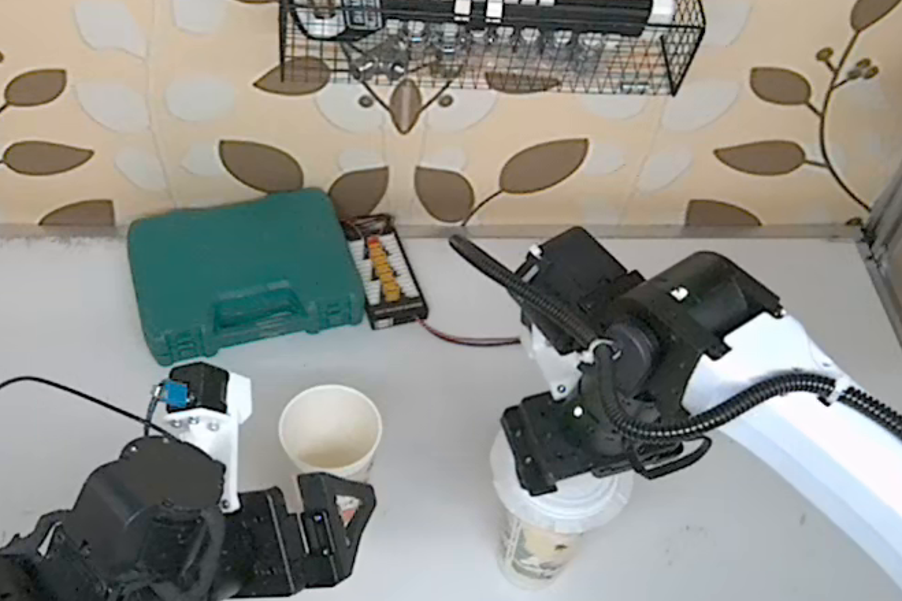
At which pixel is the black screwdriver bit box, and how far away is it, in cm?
(377, 232), 122.5 cm
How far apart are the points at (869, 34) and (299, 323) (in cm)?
67.8
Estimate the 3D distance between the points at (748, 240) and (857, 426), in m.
0.797
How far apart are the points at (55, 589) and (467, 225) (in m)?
0.853
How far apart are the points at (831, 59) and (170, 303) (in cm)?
76.6
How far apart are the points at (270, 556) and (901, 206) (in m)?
0.978
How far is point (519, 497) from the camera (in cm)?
80.8
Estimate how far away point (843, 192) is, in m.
1.231
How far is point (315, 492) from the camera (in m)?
0.607
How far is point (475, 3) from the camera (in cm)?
83.6
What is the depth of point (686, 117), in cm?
114.7
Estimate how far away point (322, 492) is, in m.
0.604
